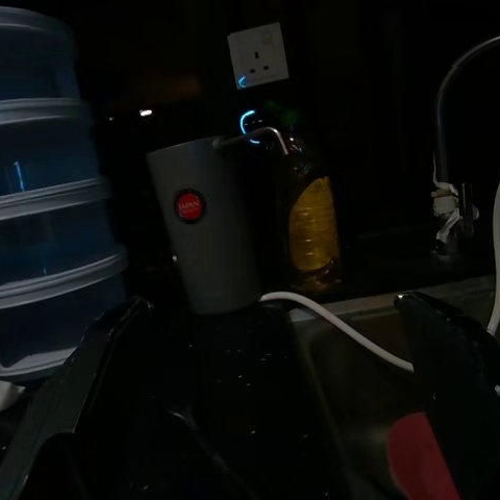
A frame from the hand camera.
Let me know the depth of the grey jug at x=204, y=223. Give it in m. Roughly 0.552 metres.
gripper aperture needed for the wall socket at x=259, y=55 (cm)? Close to 7.9 centimetres.
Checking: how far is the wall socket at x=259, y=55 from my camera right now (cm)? Roughly 61.4 centimetres.
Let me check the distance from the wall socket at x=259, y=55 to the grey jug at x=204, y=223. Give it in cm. Roughly 26.6 centimetres in a straight line.
